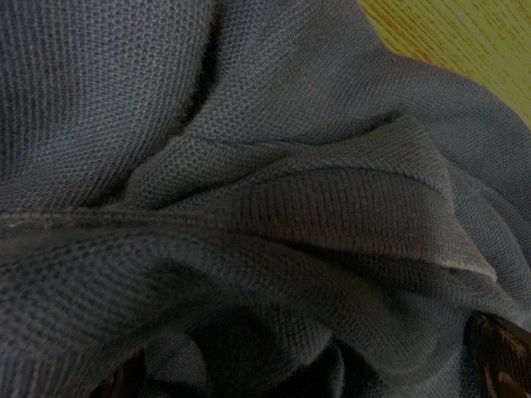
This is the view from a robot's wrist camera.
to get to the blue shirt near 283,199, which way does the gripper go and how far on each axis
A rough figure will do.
Looks like 0 cm to the left, 4 cm up and 0 cm back.
